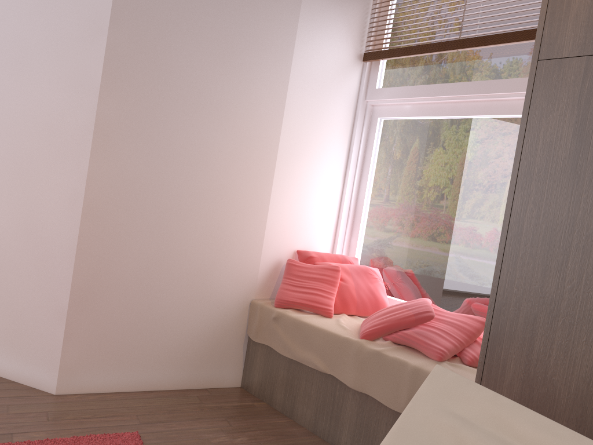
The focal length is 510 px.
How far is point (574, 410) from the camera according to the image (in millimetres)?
1723

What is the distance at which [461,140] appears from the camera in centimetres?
293

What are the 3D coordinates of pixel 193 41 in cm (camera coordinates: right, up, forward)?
(-54, 95, 268)

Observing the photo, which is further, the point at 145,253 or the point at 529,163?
the point at 145,253

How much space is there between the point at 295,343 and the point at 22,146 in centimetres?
173

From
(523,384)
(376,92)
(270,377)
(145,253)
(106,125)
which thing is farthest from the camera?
(376,92)

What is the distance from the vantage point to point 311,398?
2.62m

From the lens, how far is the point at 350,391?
7.99ft

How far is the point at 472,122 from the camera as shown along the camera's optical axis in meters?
2.89

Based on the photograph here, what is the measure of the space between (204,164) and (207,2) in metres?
0.84

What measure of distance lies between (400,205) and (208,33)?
1508mm

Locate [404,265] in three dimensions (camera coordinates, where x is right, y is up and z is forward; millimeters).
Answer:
(659, -260, 3136)

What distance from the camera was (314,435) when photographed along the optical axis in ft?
8.39

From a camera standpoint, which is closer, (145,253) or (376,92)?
(145,253)

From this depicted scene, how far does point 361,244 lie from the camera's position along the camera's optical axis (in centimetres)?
340

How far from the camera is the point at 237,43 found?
280 centimetres

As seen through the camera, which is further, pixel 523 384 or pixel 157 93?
pixel 157 93

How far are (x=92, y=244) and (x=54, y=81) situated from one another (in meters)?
0.84

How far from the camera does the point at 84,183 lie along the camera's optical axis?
2.51m

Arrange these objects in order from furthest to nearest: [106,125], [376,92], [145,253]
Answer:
[376,92] → [145,253] → [106,125]

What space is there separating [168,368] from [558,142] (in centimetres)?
220

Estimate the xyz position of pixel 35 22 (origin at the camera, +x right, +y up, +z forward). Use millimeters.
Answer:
(-1328, 1018, 2614)

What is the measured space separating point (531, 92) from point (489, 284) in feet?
3.78
